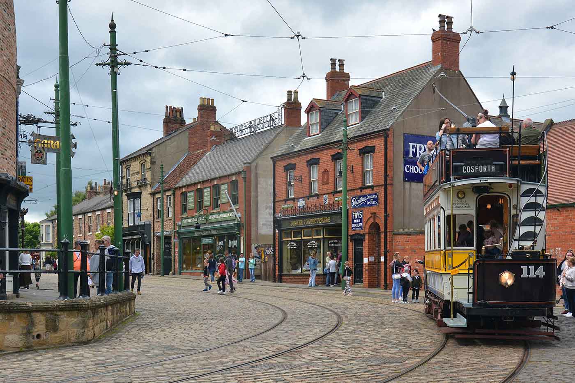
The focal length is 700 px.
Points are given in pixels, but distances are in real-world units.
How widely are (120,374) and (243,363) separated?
1808 millimetres

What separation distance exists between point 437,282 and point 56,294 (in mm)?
10196

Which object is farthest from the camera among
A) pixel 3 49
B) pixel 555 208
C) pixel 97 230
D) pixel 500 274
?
pixel 97 230

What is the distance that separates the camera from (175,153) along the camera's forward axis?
56500 mm

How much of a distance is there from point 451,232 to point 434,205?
5.24 feet

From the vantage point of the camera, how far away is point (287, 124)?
45.2 m

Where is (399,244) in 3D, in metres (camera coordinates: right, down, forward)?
(4.94, 2.33, 30.73)

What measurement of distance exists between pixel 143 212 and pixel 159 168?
416cm

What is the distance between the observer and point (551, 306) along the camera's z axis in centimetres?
1180

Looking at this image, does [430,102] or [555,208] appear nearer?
[555,208]

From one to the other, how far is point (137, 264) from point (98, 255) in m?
10.5

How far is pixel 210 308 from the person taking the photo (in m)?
19.9

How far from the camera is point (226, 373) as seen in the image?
9.28 m

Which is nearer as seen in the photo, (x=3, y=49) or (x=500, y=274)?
(x=500, y=274)

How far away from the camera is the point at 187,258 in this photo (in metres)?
50.9

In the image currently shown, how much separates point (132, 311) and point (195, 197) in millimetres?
32182

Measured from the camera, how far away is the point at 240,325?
1541 cm

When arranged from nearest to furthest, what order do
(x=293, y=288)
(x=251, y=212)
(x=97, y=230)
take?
1. (x=293, y=288)
2. (x=251, y=212)
3. (x=97, y=230)

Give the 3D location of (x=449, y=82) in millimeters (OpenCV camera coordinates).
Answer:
(7814, -5249, 33719)

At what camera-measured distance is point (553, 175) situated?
90.8ft

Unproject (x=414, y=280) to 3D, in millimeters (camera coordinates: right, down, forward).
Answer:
(4075, 2853, 22484)

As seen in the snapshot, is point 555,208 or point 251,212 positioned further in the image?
point 251,212

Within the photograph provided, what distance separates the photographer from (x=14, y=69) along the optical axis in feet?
60.3
